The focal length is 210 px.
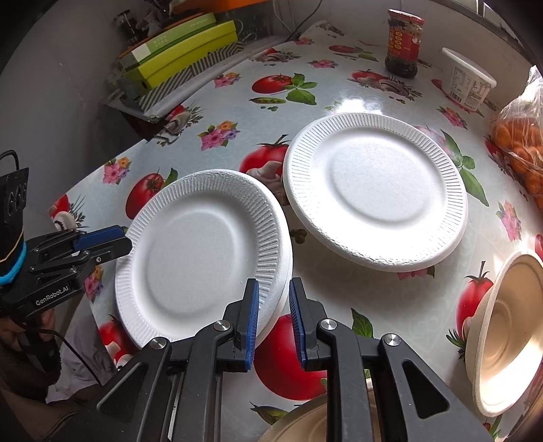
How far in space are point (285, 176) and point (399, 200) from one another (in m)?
0.103

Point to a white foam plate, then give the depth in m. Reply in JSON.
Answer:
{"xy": [197, 252], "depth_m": 0.167}

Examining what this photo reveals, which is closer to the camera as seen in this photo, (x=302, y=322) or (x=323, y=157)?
(x=302, y=322)

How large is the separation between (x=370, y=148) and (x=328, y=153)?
0.150ft

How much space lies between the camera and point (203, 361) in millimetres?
56

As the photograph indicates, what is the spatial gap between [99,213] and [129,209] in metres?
0.075

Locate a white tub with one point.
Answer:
(468, 82)

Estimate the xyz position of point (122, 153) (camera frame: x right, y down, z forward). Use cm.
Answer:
(-24.9, -12.8, 26.6)

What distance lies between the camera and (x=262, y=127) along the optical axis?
0.227 m

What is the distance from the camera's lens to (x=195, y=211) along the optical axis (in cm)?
18.3

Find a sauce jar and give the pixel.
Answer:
(404, 44)

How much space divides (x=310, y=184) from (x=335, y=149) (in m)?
0.055

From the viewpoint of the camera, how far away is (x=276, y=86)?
10.49 inches

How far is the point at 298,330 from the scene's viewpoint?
7.8 cm

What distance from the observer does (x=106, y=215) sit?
0.230 meters

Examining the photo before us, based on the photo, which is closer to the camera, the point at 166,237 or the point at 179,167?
the point at 166,237

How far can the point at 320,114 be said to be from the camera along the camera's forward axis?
220 mm

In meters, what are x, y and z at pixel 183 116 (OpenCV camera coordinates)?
(-0.144, -0.188, 0.285)

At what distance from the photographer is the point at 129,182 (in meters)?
0.247

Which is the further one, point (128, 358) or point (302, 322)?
point (128, 358)
